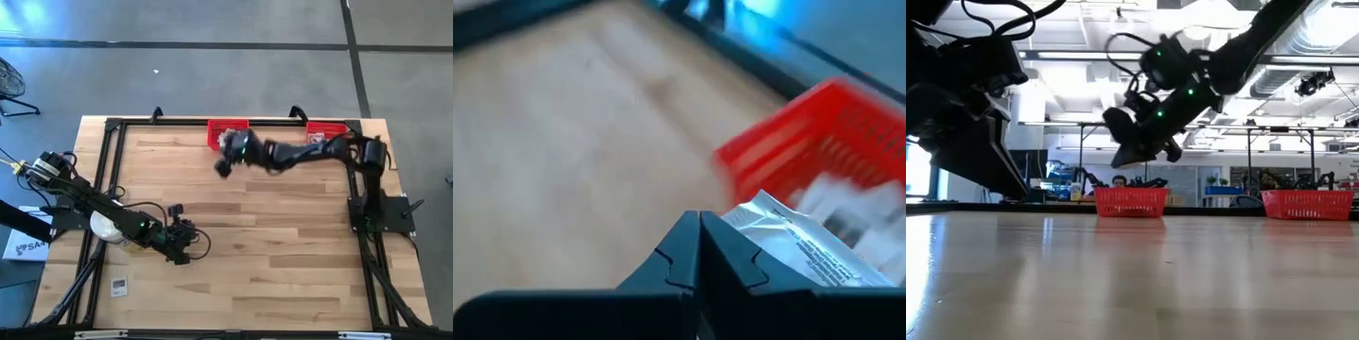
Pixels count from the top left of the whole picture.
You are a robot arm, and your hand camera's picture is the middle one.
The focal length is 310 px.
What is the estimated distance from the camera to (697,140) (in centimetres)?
24.5

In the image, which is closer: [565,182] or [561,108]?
[565,182]

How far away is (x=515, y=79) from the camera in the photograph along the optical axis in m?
0.300

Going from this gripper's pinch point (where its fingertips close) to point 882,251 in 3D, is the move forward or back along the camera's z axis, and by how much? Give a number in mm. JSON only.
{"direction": "forward", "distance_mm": 59}

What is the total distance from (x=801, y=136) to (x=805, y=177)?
0.030m

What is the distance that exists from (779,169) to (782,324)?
6.89 inches

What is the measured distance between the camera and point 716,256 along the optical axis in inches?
3.05

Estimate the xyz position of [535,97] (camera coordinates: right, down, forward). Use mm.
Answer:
(-135, -68, 283)

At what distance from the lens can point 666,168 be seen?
23.0 centimetres

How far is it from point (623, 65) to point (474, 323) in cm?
29.9

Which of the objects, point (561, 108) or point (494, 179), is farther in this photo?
point (561, 108)

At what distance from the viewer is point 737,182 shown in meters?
0.185

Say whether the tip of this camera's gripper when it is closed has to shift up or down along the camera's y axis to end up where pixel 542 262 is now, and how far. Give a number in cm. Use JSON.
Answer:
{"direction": "down", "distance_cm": 3.9}

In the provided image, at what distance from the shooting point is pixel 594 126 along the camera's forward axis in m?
0.259

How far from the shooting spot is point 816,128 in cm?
21.3

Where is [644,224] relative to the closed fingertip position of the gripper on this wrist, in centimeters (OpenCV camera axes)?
(-3.2, 1.7, 9.5)

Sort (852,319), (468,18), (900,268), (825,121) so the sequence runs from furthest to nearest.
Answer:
(468,18), (825,121), (900,268), (852,319)

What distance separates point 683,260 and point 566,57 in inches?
12.14

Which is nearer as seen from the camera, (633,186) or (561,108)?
(633,186)

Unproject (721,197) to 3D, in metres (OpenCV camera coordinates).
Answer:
(0.029, 0.019, 0.214)

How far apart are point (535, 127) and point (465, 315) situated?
25.1 cm

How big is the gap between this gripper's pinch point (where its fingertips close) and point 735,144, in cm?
7.2

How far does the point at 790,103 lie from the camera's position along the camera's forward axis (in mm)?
185

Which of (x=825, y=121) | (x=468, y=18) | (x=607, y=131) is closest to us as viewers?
(x=825, y=121)

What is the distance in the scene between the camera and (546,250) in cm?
19.5

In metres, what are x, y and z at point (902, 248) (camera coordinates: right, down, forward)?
(0.121, 0.042, 0.167)

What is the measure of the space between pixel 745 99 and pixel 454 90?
28.1 cm
